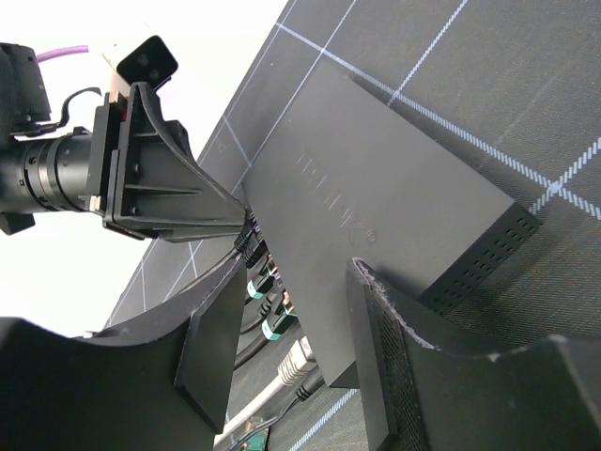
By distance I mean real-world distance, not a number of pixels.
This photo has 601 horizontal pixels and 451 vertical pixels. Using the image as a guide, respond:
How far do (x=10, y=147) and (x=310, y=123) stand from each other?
21.7cm

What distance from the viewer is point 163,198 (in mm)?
244

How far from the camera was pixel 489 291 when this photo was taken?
5.28 inches

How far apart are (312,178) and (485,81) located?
91 millimetres

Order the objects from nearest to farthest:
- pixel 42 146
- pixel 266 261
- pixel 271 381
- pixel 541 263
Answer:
pixel 541 263, pixel 271 381, pixel 266 261, pixel 42 146

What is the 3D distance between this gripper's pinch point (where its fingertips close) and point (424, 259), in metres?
0.051

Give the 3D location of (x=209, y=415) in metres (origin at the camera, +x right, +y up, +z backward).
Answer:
(-0.024, -0.049, -0.095)

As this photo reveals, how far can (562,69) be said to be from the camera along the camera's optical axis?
0.136 m

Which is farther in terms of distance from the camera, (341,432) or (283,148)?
(283,148)

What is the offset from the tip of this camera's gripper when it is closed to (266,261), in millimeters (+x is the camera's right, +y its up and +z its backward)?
(-18, -3, -67)

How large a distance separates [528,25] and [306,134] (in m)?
0.114

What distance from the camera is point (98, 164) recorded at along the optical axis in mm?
236

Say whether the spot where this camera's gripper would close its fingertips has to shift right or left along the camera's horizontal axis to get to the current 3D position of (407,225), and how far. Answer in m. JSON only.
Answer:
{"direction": "right", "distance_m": 0.043}

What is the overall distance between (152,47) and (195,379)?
0.272 m

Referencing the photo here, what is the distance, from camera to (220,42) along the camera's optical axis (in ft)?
1.289

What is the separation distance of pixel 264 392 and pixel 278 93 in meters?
0.233

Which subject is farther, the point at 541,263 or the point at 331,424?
the point at 331,424

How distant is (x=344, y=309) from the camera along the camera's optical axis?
5.93 inches

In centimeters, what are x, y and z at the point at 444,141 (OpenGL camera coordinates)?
(6.6, 3.8, -16.9)

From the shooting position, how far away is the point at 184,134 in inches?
11.76

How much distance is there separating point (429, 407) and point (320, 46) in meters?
0.278

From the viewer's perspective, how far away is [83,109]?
0.397 metres

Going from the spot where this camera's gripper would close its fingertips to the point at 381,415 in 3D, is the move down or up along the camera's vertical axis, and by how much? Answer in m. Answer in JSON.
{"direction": "down", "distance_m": 0.030}

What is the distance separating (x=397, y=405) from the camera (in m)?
0.077

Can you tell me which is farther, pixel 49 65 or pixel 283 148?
pixel 49 65

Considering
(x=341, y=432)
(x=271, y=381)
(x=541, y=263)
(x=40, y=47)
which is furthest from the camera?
(x=40, y=47)

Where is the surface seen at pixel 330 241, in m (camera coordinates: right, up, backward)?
(0.013, -0.008, -0.170)
